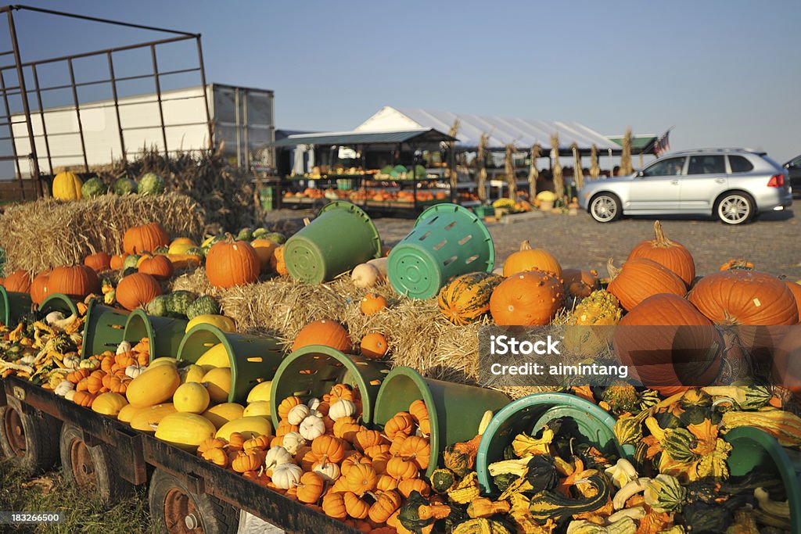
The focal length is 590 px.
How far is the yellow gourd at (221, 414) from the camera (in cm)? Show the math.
Edge pixels: (209, 420), (241, 404)
Actual size ≈ 22.3 cm
Apparent size = sqrt((241 - 209)^2 + (420 - 404)^2) = 36 px
Distance from the camera = focal length * actual size / apparent size = 590 * 22.3 / 36 = 365.5 cm
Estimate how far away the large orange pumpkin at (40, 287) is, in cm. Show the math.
Edge pixels: (41, 271), (39, 304)
Actual size ≈ 36.0 cm
Apparent size = sqrt((41 - 39)^2 + (304 - 271)^2) = 33 px
Distance from the camera = focal length * actual size / apparent size = 590 * 36.0 / 33 = 643.6 cm
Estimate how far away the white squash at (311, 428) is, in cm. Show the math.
Edge pixels: (298, 428), (325, 428)
Actual size ≈ 14.5 cm
Apparent size = 325 - 298 = 27 px
Distance from the camera = focal length * actual size / apparent size = 590 * 14.5 / 27 = 316.9 cm
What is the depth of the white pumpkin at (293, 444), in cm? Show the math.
Edge pixels: (284, 435), (300, 451)
Actual size ≈ 11.9 cm
Apparent size = sqrt((300 - 284)^2 + (451 - 435)^2) = 23 px
Distance from the camera = focal length * actual size / apparent size = 590 * 11.9 / 23 = 305.3 cm
